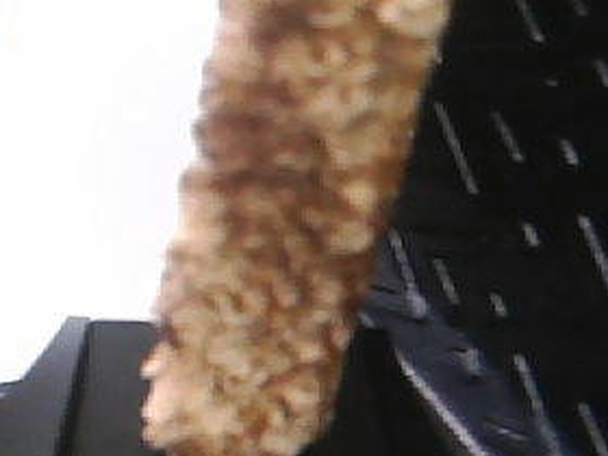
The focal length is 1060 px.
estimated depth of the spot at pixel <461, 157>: 6.8 in
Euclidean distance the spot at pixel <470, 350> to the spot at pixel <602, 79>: 1.9 in
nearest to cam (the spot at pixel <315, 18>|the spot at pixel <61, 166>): the spot at pixel <315, 18>
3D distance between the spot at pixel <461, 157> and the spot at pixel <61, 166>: 12.7 in
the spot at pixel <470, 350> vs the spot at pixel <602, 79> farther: the spot at pixel <470, 350>
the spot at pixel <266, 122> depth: 3.1 in
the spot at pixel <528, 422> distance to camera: 6.4 in
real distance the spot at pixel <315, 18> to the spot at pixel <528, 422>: 4.0 in
